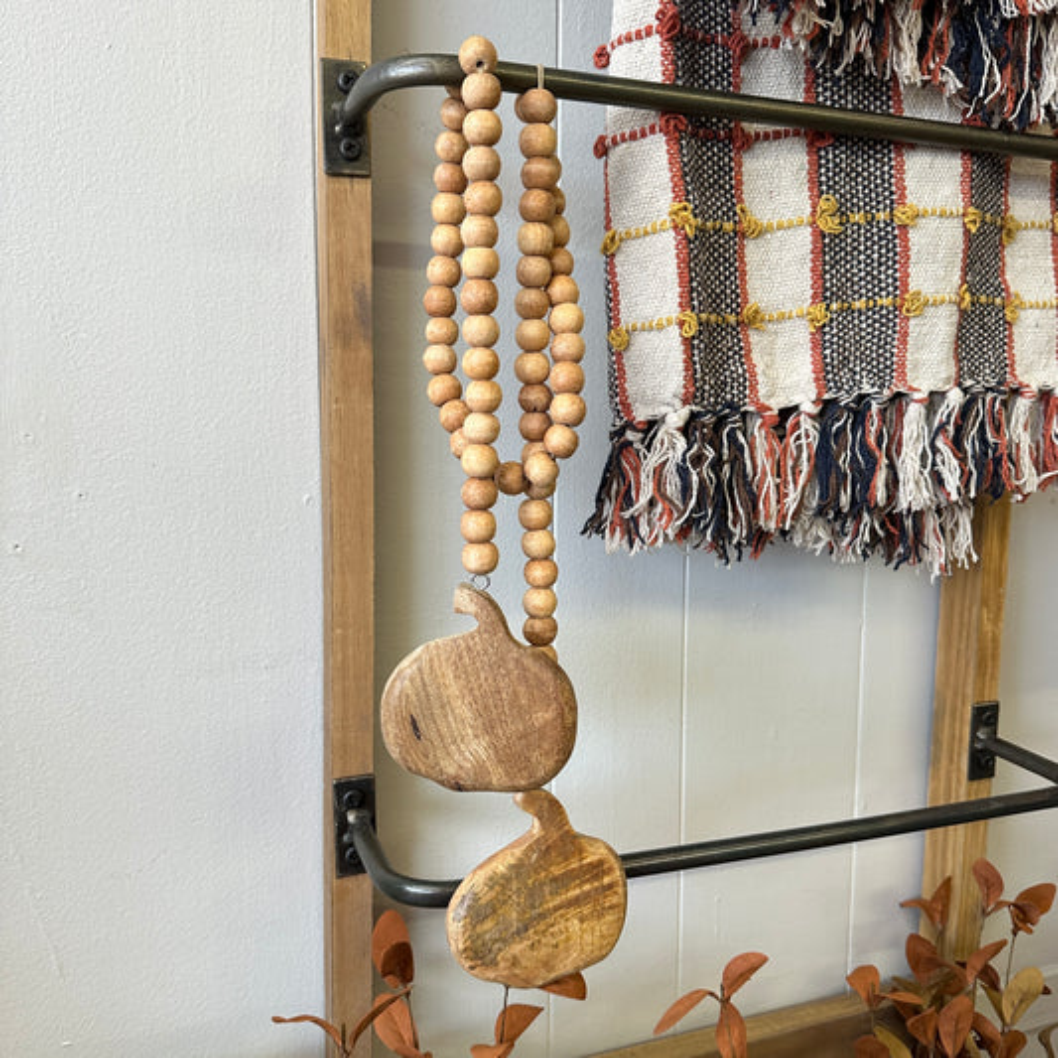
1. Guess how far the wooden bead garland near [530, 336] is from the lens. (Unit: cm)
71.6
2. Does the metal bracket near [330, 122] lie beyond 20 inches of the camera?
Yes.
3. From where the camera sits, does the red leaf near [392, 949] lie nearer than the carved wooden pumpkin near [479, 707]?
No.
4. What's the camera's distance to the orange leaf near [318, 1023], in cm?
80.8
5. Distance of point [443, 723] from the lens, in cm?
68.8
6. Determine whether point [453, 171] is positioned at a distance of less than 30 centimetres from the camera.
No.
